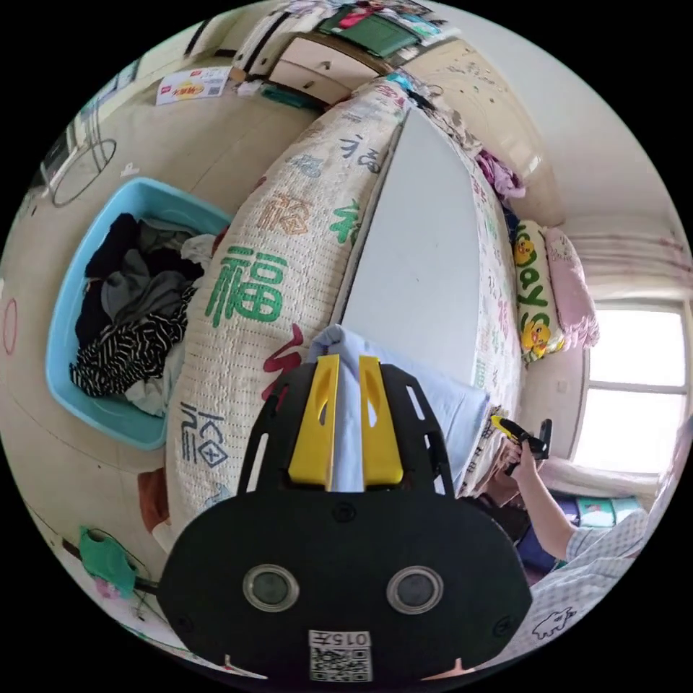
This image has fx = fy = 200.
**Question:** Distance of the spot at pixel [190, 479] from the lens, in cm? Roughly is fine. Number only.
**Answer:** 19

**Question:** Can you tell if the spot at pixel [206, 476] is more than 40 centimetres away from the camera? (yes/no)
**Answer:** no

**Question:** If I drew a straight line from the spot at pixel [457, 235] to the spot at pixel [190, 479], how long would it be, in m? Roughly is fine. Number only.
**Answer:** 0.87

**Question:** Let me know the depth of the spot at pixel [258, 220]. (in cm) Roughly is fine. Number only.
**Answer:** 25

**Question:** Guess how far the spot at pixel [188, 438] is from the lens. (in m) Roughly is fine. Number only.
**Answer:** 0.20

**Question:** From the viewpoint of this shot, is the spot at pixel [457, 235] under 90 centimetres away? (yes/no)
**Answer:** yes

